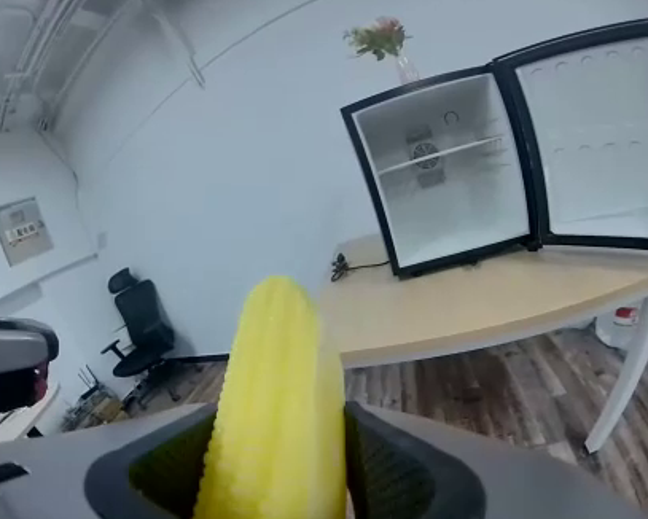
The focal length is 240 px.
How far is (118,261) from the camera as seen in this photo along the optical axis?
5.718 feet

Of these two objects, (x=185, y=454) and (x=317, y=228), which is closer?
(x=185, y=454)

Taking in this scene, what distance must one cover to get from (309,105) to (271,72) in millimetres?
309

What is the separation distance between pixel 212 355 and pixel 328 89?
2.185 m

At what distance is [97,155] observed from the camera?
4.757 feet

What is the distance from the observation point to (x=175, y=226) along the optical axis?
156.2 cm

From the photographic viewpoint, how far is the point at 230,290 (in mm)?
1668

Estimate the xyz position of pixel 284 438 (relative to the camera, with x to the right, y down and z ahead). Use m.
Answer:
(-0.013, 0.069, 0.077)

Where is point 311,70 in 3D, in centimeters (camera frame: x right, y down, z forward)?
(-3.6, -103.1, 116.0)

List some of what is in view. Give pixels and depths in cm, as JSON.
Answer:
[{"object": "office chair", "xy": [140, 316], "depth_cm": 171.8}, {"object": "light wooden table", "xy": [489, 300], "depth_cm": 46.7}, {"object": "small black fridge", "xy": [441, 188], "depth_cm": 77.6}]

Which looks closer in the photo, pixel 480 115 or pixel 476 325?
pixel 476 325

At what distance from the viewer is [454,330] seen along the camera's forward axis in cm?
42.5

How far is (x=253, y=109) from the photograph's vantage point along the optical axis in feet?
4.135

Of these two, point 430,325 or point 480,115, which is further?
point 480,115

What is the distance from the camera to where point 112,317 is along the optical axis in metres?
1.692

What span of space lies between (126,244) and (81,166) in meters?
0.912

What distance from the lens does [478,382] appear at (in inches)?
39.54

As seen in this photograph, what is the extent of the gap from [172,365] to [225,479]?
8.475 ft
